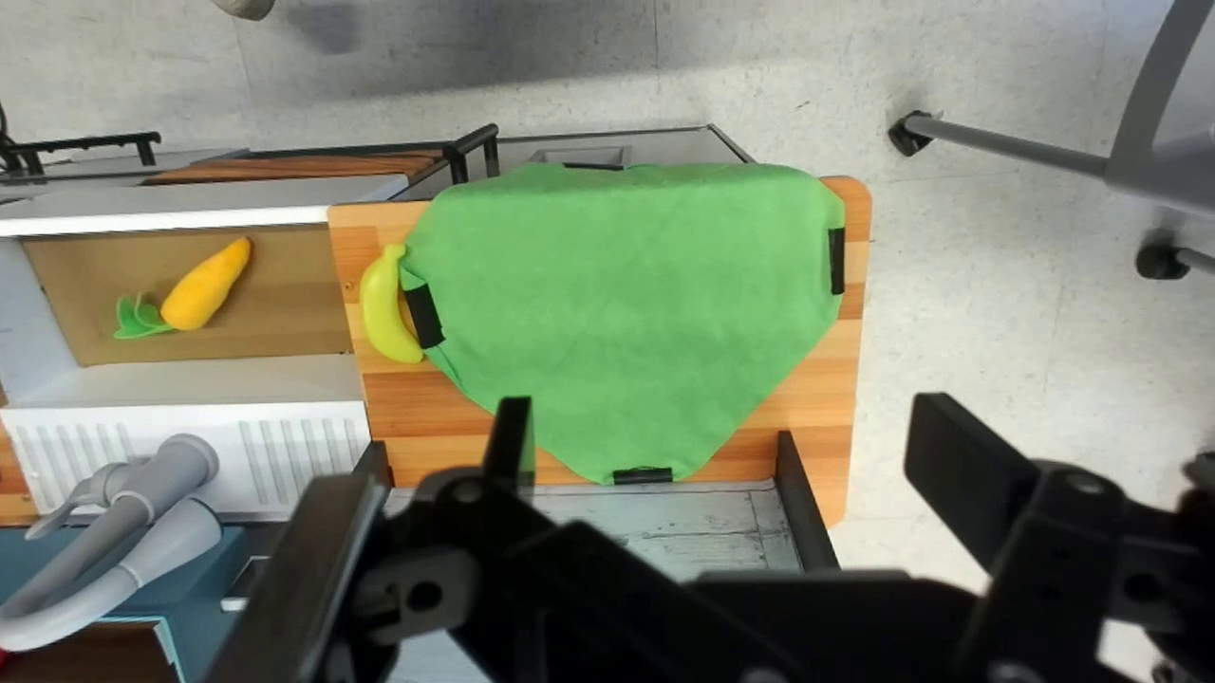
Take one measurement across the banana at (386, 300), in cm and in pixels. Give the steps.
Real span ≈ 8.1 cm
Endpoints: (379, 257), (397, 360)
Apparent span = √((397 − 379)² + (360 − 257)²) = 105 px
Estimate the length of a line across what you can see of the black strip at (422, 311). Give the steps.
Real span ≈ 4.7 cm
Endpoints: (416, 288), (433, 345)
Apparent span = √((433 − 416)² + (345 − 288)²) = 59 px
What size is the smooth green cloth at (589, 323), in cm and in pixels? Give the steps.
Real span ≈ 30.8 cm
Endpoints: (442, 324), (832, 323)
Apparent span = √((832 − 442)² + (324 − 323)²) = 390 px
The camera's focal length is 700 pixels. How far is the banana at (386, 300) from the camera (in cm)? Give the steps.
Distance = focal length × real span / apparent span = 700 × 8.1 / 105 = 54.0 cm
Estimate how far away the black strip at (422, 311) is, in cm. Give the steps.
Distance = focal length × real span / apparent span = 700 × 4.7 / 59 = 55.8 cm
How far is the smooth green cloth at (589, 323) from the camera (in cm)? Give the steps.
Distance = focal length × real span / apparent span = 700 × 30.8 / 390 = 55.3 cm
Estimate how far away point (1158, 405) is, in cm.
129.9
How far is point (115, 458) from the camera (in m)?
0.621
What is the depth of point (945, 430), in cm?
14.7
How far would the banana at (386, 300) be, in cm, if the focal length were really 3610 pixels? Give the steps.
Distance = focal length × real span / apparent span = 3610 × 8.1 / 105 = 278.5 cm
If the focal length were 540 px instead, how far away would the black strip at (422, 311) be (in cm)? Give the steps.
Distance = focal length × real span / apparent span = 540 × 4.7 / 59 = 43.0 cm
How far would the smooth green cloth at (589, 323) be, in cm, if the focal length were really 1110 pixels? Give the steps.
Distance = focal length × real span / apparent span = 1110 × 30.8 / 390 = 87.7 cm
